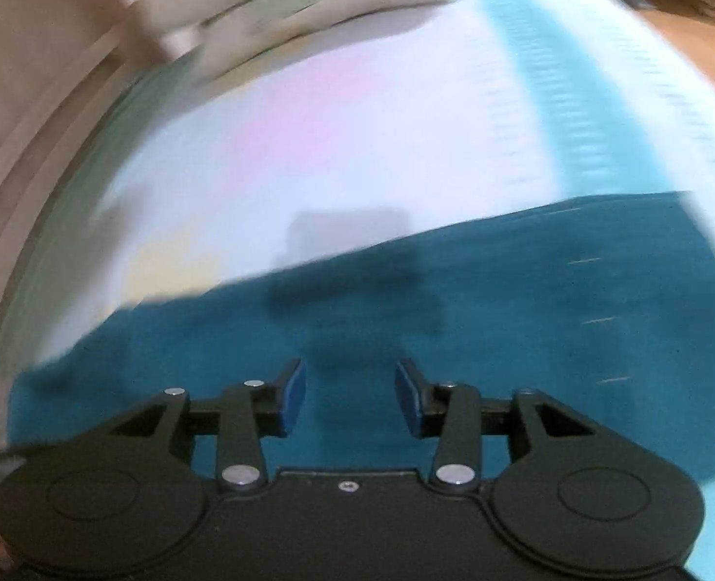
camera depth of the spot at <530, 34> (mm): 353
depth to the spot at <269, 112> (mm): 471
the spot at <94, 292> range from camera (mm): 472
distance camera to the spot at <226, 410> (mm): 80
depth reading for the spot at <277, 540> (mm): 43
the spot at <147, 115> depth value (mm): 724
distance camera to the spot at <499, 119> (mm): 314
